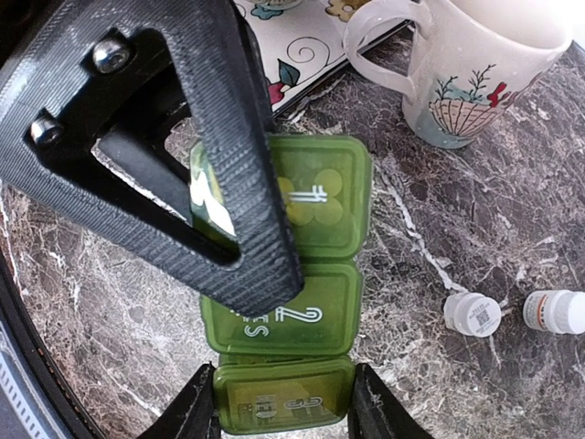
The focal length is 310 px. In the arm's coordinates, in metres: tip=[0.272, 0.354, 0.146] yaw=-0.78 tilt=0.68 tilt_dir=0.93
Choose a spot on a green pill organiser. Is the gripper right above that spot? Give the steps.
Green pill organiser: at (293, 395)
Spot straight below the gripper: (285, 379)
Offset right in the picture ≈ 0.004 m
Offset up in the picture ≈ -0.001 m
Picture right, in the arm's axes = (cos(yaw), sin(yaw)) = (cos(-0.78), sin(-0.78)) = (0.711, -0.703)
Picture up, in the arm's axes = (-sin(yaw), cos(yaw)) = (0.703, 0.711)
Move = offset right × picture right + offset up × picture up = 0.004 × (0.711, -0.703) + (-0.001) × (0.703, 0.711) = (0.002, -0.004) m
Target = tip + move = (0.272, 0.354) + (0.002, -0.004) = (0.274, 0.350) m
Length of the move = √(0.002² + (-0.004)²) = 0.004 m
Lined up (within 0.02 m)? 0.004 < 0.02, so yes
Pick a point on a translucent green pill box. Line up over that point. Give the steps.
Translucent green pill box: at (315, 325)
Spot straight below the gripper: (285, 379)
Offset right in the picture ≈ 0.011 m
Offset up in the picture ≈ 0.020 m
Picture right, in the arm's axes = (cos(yaw), sin(yaw)) = (cos(-0.78), sin(-0.78)) = (0.711, -0.703)
Picture up, in the arm's axes = (-sin(yaw), cos(yaw)) = (0.703, 0.711)
Move = offset right × picture right + offset up × picture up = 0.011 × (0.711, -0.703) + 0.020 × (0.703, 0.711) = (0.022, 0.006) m
Target = tip + move = (0.272, 0.354) + (0.022, 0.006) = (0.294, 0.360) m
Length of the move = √(0.022² + 0.006²) = 0.023 m
Already lined up (within 0.02 m)? 0.023 ≥ 0.02, so no
